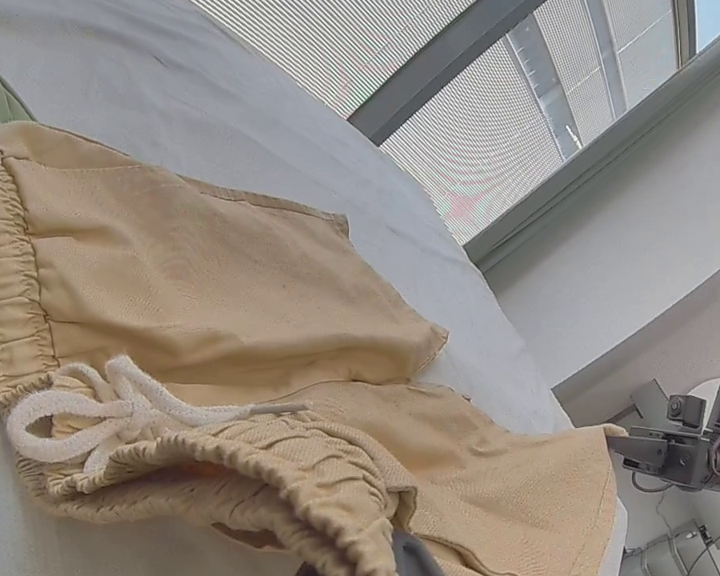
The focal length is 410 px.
I need the actual distance from the surface at (190, 129) to the surface at (498, 12), not the on-screen one. 130 cm.
So how far away from us is the surface at (190, 129) in this picture? 41 cm.
How far into the scene is the surface at (695, 369), counting from the camera? 201 cm.
depth of the surface at (498, 12) 123 cm.
Estimate depth: the surface at (216, 236). 29 cm.
